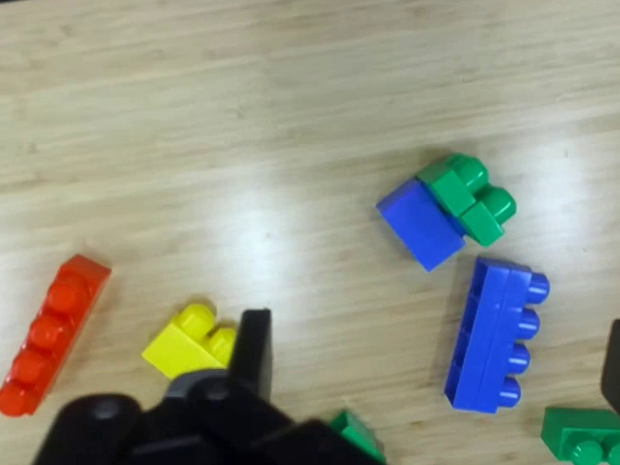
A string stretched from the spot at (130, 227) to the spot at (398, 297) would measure 22.9 centimetres.
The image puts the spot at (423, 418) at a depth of 54.7 centimetres.
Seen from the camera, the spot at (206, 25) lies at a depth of 47.5 centimetres.
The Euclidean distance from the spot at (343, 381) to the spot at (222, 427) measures 44.7 centimetres.
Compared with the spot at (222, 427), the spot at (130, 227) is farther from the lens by 40.0 centimetres.
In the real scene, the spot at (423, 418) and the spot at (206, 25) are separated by 37.6 centimetres, point to point.
